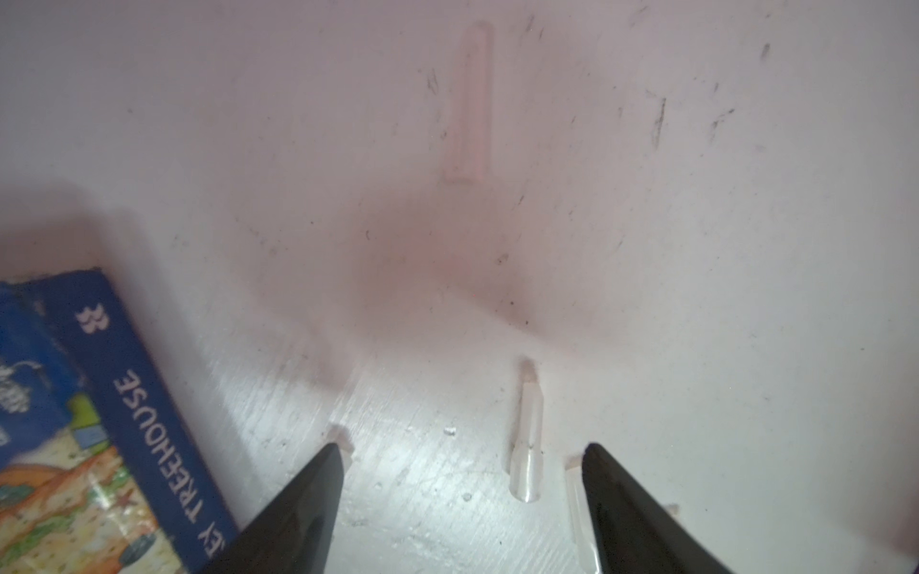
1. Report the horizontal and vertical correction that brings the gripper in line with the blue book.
Left: 0.093 metres, then up: 0.030 metres
